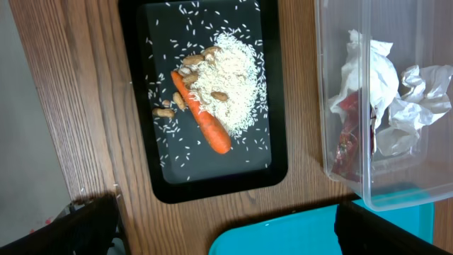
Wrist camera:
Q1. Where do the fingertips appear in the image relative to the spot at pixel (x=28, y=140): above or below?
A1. below

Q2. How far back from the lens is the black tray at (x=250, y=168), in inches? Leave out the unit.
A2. 14.0

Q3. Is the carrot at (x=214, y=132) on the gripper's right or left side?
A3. left

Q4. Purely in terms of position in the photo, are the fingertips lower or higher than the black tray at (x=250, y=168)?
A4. lower

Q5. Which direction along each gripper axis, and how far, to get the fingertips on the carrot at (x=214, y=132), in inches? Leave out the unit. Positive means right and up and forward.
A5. -0.7, -2.7, 8.1

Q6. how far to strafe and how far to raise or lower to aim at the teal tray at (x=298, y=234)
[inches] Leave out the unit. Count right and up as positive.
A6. 4.8, -10.4

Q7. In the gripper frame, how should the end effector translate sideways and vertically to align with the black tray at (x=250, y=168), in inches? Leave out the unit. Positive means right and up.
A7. 1.4, -5.5

